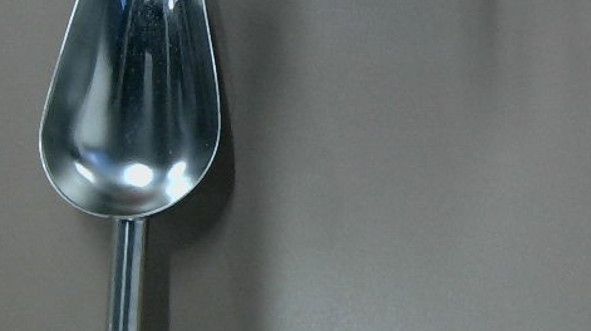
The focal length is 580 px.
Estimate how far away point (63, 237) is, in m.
0.35
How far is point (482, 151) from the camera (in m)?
0.35
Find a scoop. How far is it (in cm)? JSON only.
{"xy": [129, 129], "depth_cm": 32.6}
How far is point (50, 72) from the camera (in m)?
0.35
